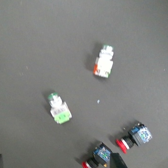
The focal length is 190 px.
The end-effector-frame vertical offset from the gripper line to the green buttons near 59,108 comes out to 0.013 m up.
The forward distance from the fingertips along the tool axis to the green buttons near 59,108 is 0.241 m.
